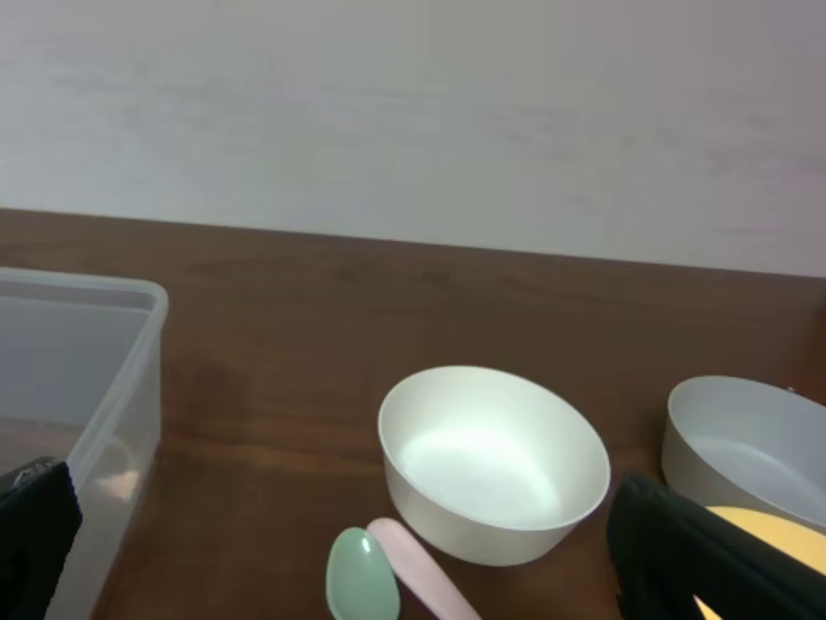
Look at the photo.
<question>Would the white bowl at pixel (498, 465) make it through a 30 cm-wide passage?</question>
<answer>yep</answer>
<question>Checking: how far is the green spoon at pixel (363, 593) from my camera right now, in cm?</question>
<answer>Somewhere near 25.7 cm.</answer>
